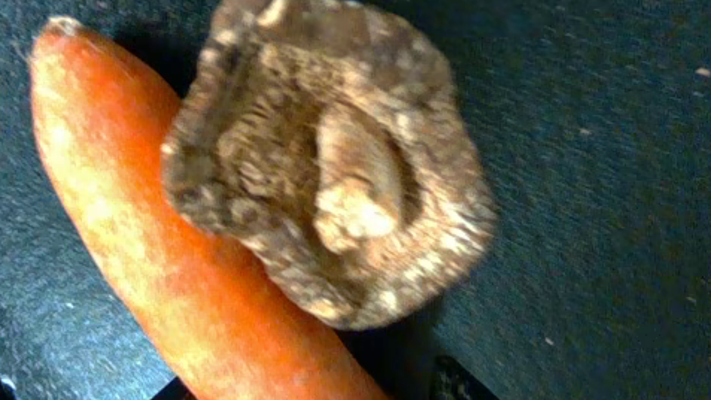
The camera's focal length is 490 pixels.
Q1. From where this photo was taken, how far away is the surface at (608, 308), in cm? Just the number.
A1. 11.5

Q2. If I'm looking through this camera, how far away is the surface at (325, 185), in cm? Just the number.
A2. 7.2

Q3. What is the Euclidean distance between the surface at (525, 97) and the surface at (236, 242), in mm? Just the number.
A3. 55

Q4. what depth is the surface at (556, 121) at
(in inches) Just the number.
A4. 3.5

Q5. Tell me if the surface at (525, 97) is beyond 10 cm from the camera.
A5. No

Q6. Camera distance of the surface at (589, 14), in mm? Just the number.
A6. 82

